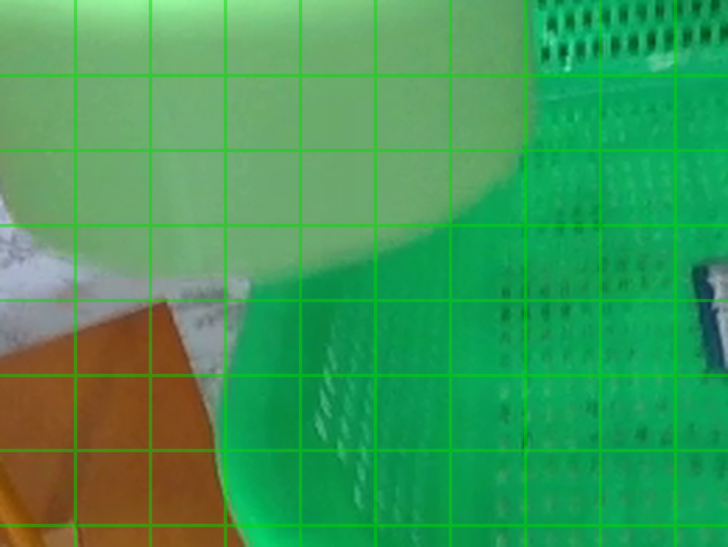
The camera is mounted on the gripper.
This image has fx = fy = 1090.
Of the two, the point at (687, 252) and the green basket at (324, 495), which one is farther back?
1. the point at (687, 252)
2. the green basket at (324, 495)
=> 1
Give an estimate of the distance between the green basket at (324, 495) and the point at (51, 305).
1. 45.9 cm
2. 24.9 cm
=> 2
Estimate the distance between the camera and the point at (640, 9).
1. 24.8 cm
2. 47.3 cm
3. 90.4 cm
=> 2
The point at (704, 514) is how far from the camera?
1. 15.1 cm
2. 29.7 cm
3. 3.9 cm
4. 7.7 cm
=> 2
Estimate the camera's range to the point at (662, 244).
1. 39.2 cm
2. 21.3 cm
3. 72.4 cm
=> 1
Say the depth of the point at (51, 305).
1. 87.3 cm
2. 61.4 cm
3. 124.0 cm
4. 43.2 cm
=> 4
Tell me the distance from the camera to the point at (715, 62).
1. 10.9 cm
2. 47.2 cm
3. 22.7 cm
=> 2
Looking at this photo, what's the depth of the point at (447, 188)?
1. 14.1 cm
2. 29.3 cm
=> 1
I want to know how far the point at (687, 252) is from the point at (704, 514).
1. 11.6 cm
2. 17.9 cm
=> 1
